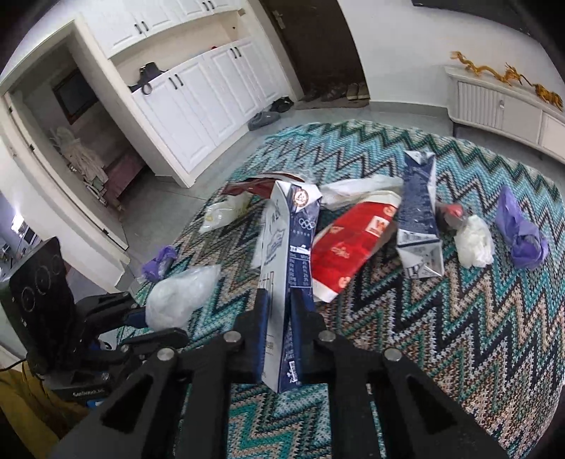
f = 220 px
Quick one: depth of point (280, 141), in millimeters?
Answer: It's roughly 417 mm from the lens.
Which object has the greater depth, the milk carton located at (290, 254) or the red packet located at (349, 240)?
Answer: The red packet, it's more distant.
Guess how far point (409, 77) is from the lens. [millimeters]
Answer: 924 mm.
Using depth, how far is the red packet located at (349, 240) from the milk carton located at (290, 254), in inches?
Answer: It's about 3.0 in.
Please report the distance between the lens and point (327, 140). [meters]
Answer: It's about 0.355 m away.
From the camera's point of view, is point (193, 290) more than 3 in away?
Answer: Yes
